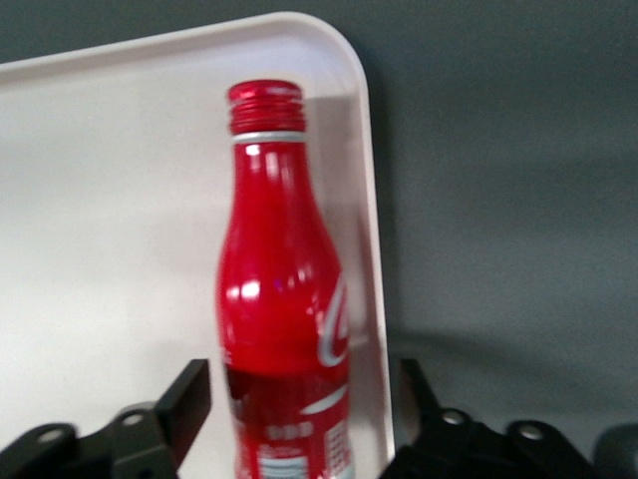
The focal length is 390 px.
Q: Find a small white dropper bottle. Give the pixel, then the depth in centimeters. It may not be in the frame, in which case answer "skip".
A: skip
